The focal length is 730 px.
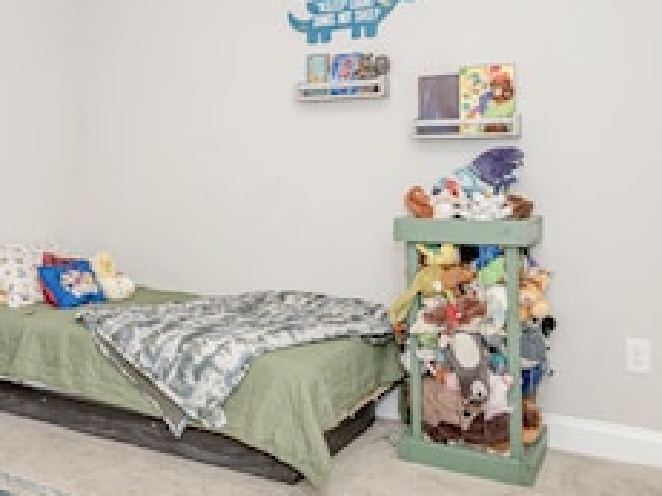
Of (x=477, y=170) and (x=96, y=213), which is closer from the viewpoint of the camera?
(x=477, y=170)

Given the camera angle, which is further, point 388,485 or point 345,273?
point 345,273

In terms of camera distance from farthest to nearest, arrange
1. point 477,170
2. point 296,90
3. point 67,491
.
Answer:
point 296,90
point 477,170
point 67,491

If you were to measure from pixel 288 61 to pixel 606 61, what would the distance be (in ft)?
4.40

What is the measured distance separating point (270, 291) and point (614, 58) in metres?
1.73

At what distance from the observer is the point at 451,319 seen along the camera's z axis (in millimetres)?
2783

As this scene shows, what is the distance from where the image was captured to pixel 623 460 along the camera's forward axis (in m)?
3.03

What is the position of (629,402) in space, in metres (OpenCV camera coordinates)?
(1.06, 0.57, 3.05)

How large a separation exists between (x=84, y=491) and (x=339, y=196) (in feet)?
5.67

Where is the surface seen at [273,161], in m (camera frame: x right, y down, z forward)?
(-0.31, -0.43, 3.56)

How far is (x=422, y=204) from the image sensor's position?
9.48 feet

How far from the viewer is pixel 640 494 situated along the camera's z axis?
8.92ft

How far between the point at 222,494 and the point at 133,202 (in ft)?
6.39

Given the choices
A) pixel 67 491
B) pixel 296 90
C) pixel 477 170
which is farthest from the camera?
pixel 296 90

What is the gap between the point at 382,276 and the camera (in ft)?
11.1

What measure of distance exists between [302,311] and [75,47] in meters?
2.15

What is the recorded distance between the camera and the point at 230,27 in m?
3.60

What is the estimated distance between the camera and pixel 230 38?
142 inches

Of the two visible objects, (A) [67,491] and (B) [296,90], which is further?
(B) [296,90]

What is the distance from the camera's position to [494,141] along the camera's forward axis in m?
3.14

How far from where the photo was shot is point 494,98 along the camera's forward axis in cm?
308

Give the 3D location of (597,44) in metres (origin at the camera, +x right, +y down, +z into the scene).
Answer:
(0.96, -0.79, 3.00)

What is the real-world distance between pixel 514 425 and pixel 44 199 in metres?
2.61
